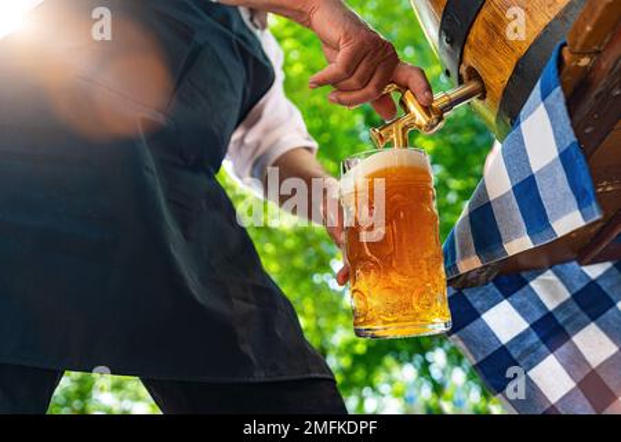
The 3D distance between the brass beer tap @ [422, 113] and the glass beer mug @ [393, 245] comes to 14 centimetres.
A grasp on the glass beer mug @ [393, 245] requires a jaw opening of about 10 centimetres.
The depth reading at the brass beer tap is 126 centimetres.
